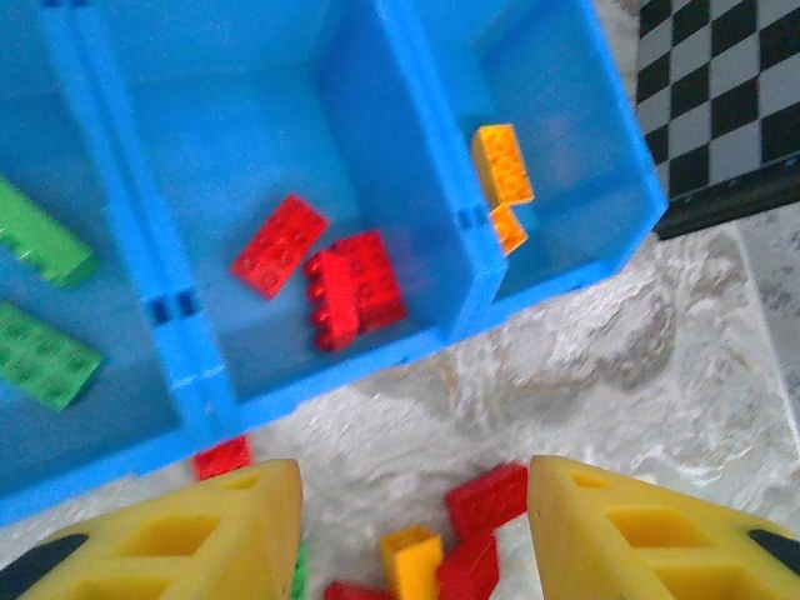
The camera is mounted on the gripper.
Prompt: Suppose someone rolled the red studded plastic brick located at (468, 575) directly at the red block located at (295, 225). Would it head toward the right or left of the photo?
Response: left

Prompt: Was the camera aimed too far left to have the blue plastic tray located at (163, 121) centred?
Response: no

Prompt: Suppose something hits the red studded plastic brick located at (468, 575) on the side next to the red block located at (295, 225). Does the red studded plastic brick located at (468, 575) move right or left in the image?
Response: right

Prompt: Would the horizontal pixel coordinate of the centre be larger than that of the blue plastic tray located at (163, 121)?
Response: yes

